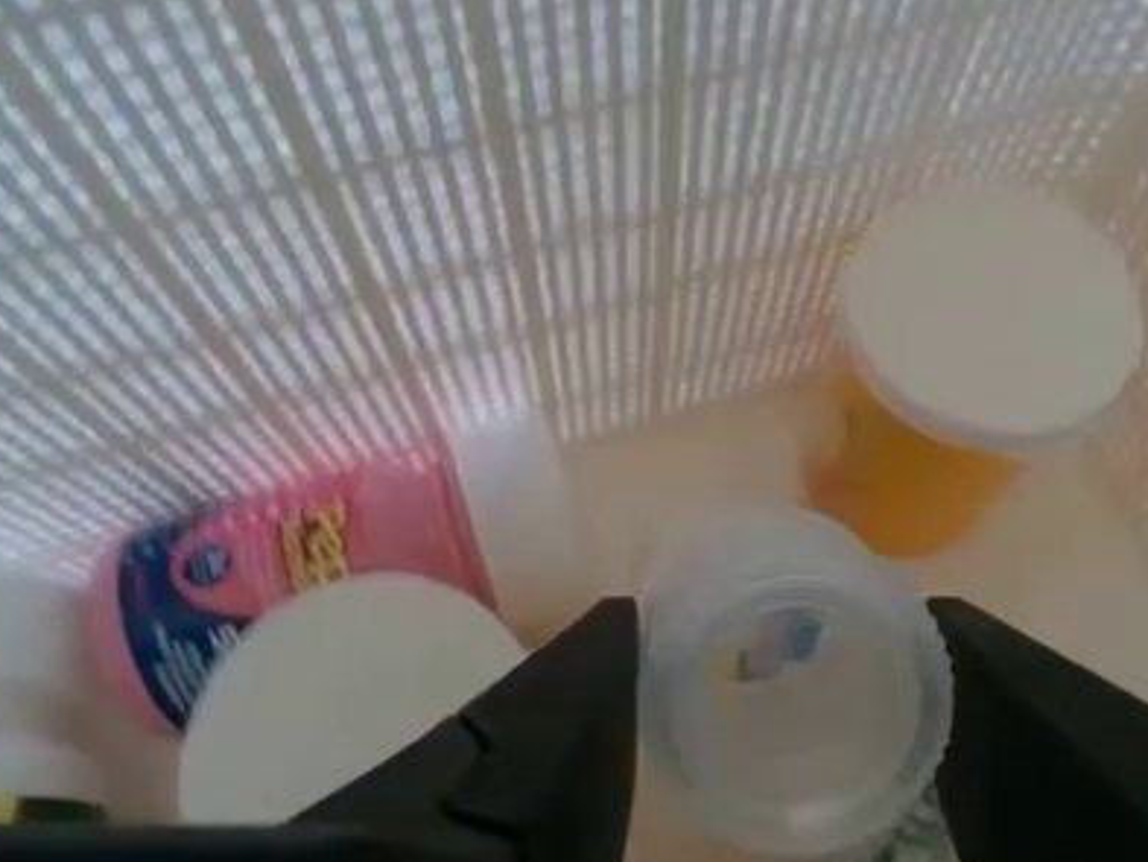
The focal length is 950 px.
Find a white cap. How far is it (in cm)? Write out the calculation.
Location: (991, 317)
Endpoints: (843, 308), (1140, 327)
Size in pixels = sqrt((1140 - 843)^2 + (327 - 308)^2) = 298 px
Real size ≈ 5.0 cm
Depth = focal length * real size / size in pixels = 950 * 5.0 / 298 = 15.9 cm
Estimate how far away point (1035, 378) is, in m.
0.15
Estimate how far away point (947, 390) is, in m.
0.15
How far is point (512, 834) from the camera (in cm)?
6.0
